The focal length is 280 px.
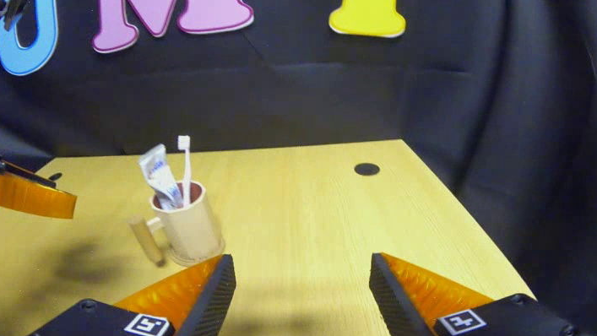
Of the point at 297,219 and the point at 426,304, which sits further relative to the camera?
the point at 297,219

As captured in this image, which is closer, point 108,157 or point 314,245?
point 314,245

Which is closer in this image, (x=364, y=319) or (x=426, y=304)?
(x=426, y=304)

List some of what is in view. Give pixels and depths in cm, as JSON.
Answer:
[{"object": "table", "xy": [322, 227], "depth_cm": 40.8}, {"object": "toothpaste", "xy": [160, 175], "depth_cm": 30.1}, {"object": "handle", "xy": [145, 239], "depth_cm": 30.0}, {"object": "cup", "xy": [188, 224], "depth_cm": 31.2}]

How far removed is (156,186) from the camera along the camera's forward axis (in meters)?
0.295

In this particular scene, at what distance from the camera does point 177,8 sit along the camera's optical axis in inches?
15.99

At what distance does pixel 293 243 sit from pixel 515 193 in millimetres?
547

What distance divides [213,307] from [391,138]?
2.090 feet

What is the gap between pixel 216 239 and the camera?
359mm

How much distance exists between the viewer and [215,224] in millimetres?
359

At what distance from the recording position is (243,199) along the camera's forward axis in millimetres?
477

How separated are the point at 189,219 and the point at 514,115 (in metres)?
0.672

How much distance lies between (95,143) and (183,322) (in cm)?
75.4

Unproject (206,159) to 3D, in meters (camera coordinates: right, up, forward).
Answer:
(-0.218, 0.021, 0.616)

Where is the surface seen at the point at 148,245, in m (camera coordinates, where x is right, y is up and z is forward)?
(-0.196, -0.121, 0.306)

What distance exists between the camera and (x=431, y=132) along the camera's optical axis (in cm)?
62.1

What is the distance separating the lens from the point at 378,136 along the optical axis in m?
0.649

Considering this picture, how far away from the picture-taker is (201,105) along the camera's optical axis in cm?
56.3
